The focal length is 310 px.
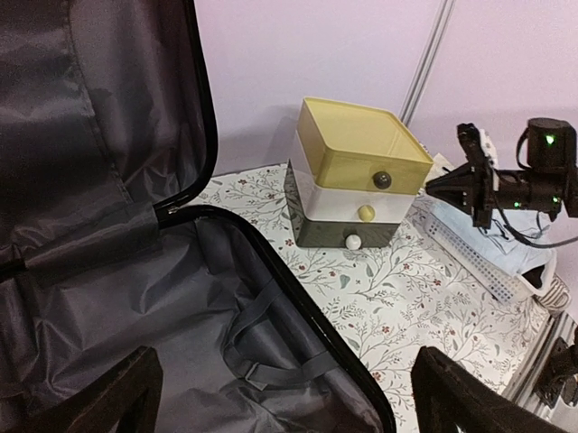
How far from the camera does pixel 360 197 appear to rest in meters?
0.499

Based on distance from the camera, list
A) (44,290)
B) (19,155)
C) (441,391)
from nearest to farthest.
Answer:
(441,391), (19,155), (44,290)

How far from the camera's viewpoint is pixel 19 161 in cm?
30.3

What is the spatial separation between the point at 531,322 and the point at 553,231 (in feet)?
0.825

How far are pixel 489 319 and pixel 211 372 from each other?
0.540m

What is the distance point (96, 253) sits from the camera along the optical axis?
36.6 centimetres

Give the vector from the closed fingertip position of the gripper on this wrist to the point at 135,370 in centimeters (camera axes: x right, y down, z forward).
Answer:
(-4.6, -0.4, -1.7)

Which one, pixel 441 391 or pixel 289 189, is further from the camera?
pixel 289 189

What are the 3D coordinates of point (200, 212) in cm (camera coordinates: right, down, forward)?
(-12.4, 0.0, 43.2)

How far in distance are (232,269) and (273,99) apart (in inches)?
14.49

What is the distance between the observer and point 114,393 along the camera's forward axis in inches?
2.51

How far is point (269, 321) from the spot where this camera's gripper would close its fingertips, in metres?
0.318

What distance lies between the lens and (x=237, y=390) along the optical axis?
13.41 inches

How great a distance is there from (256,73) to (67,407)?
60.2 cm

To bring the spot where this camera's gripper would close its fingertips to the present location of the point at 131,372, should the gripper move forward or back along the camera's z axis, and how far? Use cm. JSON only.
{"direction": "back", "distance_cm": 1.9}

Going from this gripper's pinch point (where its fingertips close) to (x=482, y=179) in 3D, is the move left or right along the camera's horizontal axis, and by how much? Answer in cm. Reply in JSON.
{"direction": "right", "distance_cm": 26.2}

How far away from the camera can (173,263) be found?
0.440 metres

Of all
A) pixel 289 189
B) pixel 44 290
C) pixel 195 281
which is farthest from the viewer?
pixel 289 189

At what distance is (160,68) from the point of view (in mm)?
398

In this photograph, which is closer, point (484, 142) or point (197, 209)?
point (484, 142)

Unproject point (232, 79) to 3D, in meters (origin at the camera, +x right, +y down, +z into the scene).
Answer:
(-0.102, -0.253, 0.544)

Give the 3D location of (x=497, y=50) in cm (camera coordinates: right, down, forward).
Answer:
(54.3, -41.8, 58.7)

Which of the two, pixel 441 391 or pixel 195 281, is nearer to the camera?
pixel 441 391

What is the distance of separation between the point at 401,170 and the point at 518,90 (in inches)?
18.77

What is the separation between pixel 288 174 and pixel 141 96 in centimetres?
37.2

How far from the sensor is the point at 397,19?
62.3cm

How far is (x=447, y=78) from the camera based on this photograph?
0.740 m
